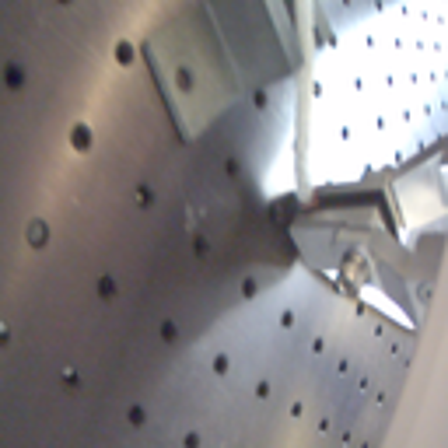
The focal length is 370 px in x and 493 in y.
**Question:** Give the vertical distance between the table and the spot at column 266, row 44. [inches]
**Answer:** 0.9 inches

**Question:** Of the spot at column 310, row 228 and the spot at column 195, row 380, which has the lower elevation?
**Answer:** the spot at column 195, row 380

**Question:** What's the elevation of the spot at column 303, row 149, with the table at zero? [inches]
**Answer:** 0.6 inches

